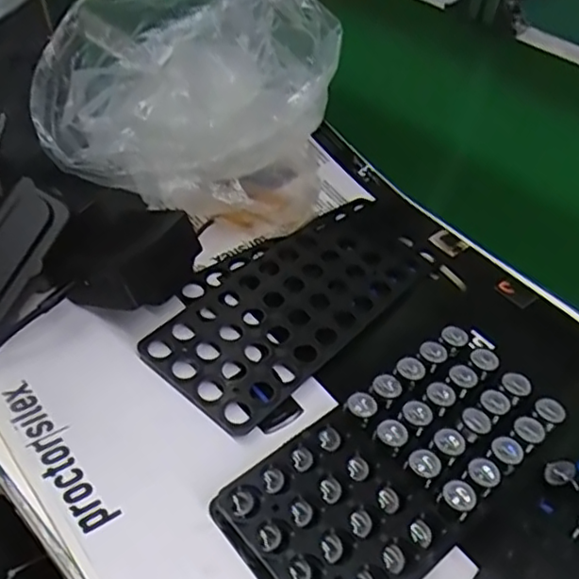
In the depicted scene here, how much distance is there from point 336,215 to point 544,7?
21.96 inches

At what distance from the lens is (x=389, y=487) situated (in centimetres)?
35.4

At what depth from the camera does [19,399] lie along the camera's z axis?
392mm

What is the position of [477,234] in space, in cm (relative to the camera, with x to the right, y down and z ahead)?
(29.4, -8.6, 101.0)

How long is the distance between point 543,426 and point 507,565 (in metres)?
0.081

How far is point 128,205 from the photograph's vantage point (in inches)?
19.16

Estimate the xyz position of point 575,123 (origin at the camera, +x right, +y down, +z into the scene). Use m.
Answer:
(0.399, -0.232, 0.904)

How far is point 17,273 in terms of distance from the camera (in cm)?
41.3

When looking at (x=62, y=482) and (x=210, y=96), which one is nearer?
(x=62, y=482)

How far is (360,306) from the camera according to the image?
466 millimetres

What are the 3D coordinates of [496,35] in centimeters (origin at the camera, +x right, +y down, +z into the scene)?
(28.4, -34.8, 88.8)

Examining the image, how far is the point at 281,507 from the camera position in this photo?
0.341m

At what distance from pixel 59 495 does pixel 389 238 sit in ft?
1.027

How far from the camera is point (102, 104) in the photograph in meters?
0.429

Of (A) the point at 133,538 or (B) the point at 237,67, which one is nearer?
(A) the point at 133,538

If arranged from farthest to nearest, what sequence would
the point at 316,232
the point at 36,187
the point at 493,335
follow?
the point at 316,232 → the point at 493,335 → the point at 36,187

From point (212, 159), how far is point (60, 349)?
0.163 m

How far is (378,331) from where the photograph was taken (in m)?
0.467

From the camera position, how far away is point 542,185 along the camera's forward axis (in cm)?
95.1

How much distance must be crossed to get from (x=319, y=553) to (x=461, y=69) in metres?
0.794

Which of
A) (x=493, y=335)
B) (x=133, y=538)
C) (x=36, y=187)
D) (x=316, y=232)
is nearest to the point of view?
(x=133, y=538)

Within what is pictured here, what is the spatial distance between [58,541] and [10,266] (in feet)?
0.576
